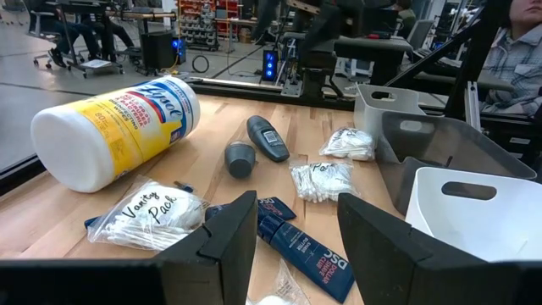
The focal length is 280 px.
Please report the left/right offset of the white packet located at column 149, row 214 from the gripper. (Unit: centimetres)
From here, 13.4 cm to the left.
What's the image-vertical offset of the white packet located at column 149, row 214 from the gripper's line in the wrist camera in centimetres?
Offset is 9.4 cm down.
What advance is still needed to bring the fingertips level with the white packet located at column 149, row 214 in centimetres?
About 13.9 cm.
